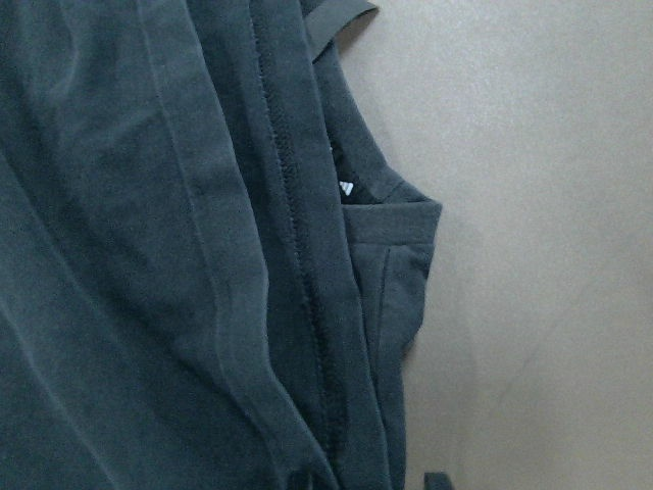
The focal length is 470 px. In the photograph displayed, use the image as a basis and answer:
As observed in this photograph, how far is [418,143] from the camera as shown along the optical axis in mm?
188

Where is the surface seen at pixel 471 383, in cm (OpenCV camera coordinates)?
(5.0, 4.9, 16.5)

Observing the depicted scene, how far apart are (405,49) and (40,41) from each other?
0.160m

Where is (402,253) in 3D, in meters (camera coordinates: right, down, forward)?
(0.026, 0.004, 0.164)

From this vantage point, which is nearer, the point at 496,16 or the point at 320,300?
the point at 320,300

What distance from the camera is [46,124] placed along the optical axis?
19.4 centimetres

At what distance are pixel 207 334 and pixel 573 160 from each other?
0.150m

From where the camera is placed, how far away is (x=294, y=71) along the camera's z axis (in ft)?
0.623

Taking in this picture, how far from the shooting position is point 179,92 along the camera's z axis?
18.7cm

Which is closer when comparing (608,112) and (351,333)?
(351,333)

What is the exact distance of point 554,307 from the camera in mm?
167

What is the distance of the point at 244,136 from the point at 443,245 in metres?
0.088

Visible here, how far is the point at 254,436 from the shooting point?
15.5cm

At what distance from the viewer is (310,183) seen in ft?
0.588

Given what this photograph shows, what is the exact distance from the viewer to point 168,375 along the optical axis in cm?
16.3

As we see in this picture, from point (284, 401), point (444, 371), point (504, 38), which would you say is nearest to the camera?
point (284, 401)

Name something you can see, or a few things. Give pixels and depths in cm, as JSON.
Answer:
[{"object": "collar", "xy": [393, 218], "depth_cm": 16.9}]

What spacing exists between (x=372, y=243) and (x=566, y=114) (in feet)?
0.305
